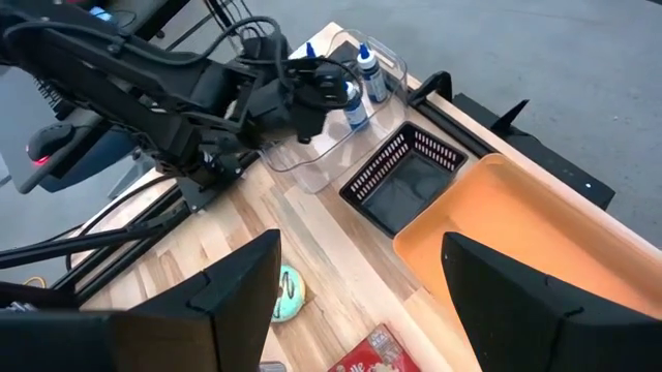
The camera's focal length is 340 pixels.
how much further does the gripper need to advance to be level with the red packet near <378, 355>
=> approx. 22.6 cm
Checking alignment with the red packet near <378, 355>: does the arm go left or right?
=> right
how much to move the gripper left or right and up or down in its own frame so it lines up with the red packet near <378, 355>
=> right 4.8 cm; down 29.3 cm
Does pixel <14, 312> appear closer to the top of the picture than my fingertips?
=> no
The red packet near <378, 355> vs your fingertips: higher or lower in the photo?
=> lower
